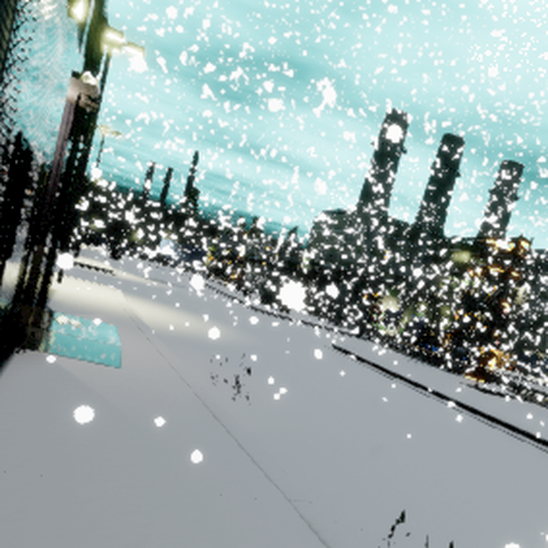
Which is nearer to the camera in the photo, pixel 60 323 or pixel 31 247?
pixel 31 247

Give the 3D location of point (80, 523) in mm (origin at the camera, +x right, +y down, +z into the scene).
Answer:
(-1625, 2129, 5121)

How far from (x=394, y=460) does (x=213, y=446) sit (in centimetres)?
450

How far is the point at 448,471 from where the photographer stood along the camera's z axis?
1146 centimetres

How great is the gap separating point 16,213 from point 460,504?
7.94 m

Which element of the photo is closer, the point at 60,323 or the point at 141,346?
the point at 60,323

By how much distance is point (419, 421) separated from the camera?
16.7 meters

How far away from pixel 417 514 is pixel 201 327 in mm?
19155

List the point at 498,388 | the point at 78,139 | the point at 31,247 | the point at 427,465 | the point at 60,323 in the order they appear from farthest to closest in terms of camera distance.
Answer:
the point at 498,388
the point at 78,139
the point at 60,323
the point at 31,247
the point at 427,465

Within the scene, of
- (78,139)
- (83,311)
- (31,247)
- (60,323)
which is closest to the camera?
(31,247)

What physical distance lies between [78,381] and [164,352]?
5.12m

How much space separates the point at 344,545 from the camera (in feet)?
19.1

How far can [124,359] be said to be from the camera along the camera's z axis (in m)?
13.2

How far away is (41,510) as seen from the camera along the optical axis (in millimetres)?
5208

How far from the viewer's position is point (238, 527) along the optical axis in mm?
5765

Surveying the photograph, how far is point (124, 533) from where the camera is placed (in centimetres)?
510

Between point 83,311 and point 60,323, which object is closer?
point 60,323

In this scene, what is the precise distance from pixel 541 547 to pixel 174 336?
1504cm

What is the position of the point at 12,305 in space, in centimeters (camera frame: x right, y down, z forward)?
(-464, 70, 1177)

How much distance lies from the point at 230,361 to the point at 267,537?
518 inches

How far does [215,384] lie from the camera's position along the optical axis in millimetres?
13548

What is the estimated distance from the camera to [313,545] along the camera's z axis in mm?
5753

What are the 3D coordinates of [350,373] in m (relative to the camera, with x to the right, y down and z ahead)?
(3.08, 4.07, 24.16)
